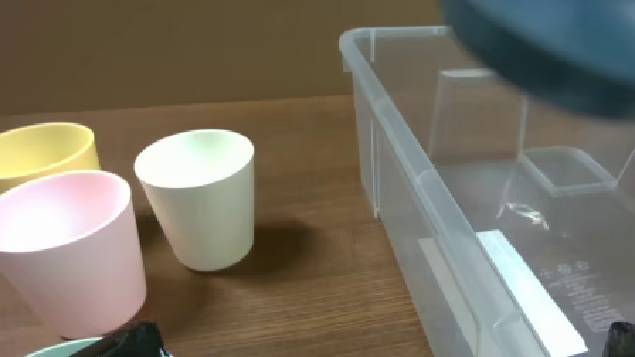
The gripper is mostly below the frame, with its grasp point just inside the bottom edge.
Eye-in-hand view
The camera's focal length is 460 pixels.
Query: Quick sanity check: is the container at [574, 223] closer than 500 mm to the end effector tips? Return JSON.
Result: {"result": true}
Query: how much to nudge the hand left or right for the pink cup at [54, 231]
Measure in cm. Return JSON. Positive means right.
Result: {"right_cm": -20.4}
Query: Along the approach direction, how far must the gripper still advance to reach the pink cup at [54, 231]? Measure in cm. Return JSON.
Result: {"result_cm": 16.9}
